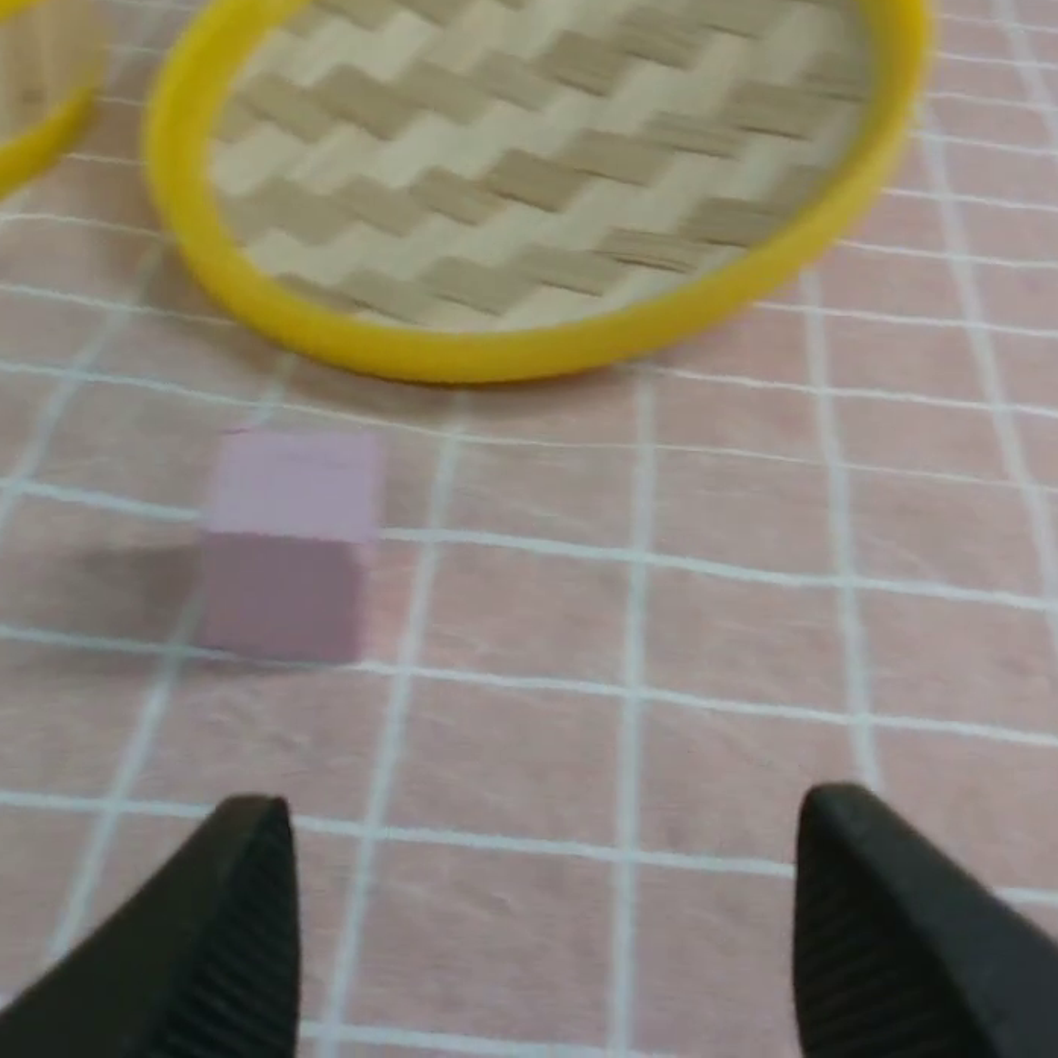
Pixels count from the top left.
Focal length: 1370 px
width of the cube in scene - 3.3 centimeters
length of the cube - 4.6 centimeters
nearer item, the cube vs the steamer basket located at x=501, y=164 - The cube
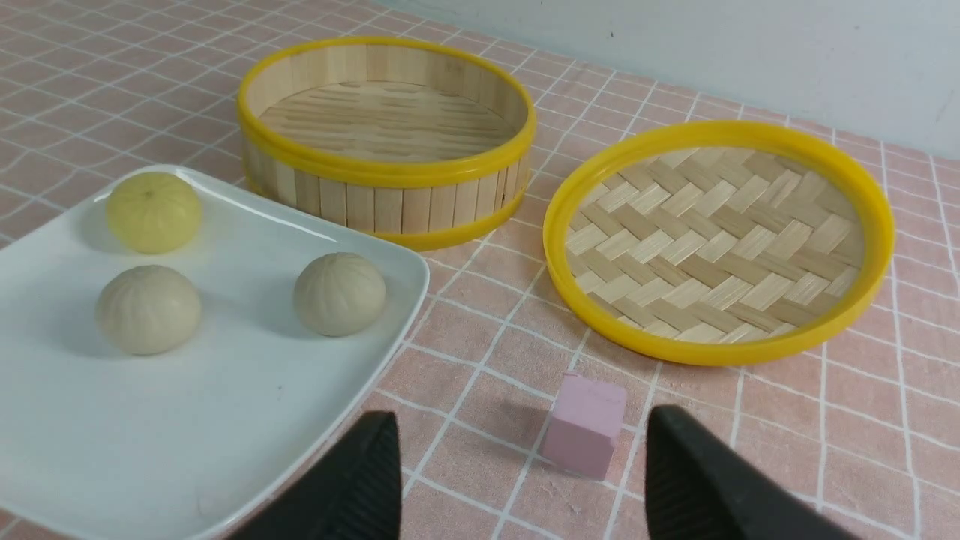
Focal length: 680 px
nearer item, the steamer basket located at x=388, y=122 vs the plate located at x=154, y=441 - The plate
